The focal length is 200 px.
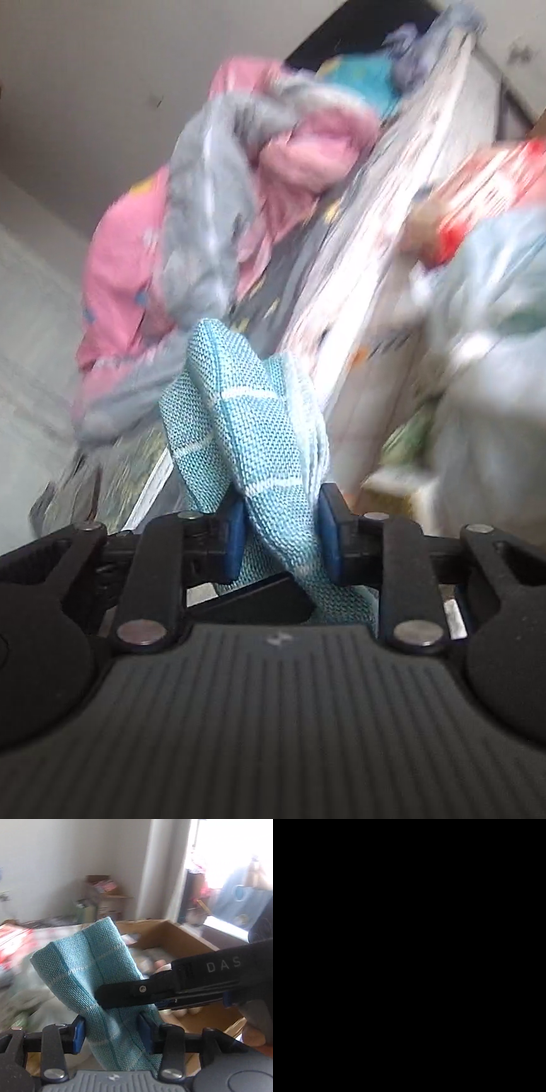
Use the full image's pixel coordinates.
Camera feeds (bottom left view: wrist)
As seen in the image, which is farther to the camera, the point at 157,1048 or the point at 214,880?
the point at 214,880

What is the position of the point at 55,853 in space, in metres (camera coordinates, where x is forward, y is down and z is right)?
(1.680, -1.031, -0.766)

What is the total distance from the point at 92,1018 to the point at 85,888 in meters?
2.08

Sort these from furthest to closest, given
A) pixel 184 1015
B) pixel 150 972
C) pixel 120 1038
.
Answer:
pixel 150 972 > pixel 184 1015 > pixel 120 1038

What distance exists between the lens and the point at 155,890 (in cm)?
183.8

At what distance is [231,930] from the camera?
4.599 ft

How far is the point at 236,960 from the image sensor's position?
0.296ft

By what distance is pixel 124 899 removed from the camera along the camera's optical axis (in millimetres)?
1930

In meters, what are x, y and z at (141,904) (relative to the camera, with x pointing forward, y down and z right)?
(1.845, -0.479, 0.056)

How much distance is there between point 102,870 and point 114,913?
54.9cm

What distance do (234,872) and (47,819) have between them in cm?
218.9

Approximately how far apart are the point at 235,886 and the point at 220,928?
1213mm

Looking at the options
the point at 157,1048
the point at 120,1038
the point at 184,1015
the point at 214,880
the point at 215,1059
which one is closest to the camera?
the point at 215,1059

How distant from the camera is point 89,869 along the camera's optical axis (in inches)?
77.72

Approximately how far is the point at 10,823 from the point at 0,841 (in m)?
0.20

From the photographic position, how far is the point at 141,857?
166.5 cm

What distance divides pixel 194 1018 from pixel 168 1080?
0.38m

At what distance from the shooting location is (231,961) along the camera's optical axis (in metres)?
0.09

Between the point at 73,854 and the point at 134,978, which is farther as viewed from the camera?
the point at 73,854

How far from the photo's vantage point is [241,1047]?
73 mm

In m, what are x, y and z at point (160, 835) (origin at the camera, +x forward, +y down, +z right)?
(1.565, -1.086, 0.246)

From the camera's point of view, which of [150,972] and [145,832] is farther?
[145,832]

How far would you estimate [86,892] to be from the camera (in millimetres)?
1991
